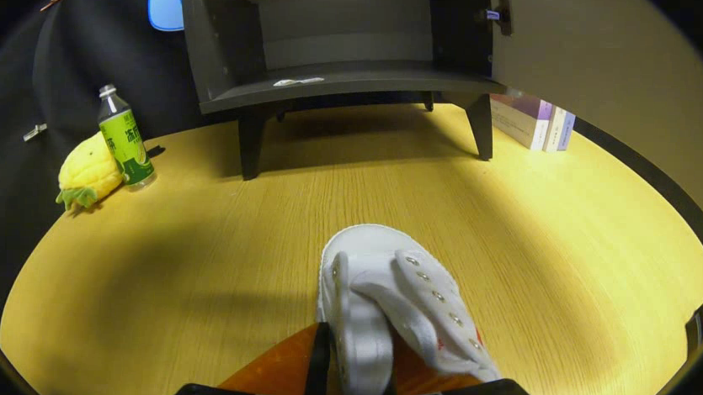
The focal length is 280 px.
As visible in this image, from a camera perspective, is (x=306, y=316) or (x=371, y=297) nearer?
(x=371, y=297)

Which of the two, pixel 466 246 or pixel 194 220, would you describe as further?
pixel 194 220

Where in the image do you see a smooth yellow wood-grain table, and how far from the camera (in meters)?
(183, 278), 0.211 meters

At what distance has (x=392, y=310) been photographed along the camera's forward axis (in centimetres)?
11.9

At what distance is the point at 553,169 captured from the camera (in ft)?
1.069

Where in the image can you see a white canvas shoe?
(386, 296)

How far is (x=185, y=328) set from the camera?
168 mm

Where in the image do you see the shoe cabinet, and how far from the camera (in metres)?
(344, 9), 0.409 metres

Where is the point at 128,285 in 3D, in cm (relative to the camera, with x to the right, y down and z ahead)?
(-23.0, 9.9, 20.0)

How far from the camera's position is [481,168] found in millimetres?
329

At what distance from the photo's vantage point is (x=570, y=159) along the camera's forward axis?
353mm

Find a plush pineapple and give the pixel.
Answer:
(89, 173)

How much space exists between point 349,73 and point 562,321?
371mm

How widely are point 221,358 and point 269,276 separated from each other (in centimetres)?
9.0

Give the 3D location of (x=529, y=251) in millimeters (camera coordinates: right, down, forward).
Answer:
(164, 55, 212)

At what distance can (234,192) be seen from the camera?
32.1 cm

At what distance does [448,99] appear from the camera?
1.047 feet

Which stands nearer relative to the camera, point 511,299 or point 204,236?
point 511,299

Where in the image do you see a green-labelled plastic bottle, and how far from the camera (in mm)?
[125, 139], 313 mm

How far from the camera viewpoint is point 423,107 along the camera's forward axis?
536 millimetres

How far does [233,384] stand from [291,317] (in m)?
0.111

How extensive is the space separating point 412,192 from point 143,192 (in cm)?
40.1
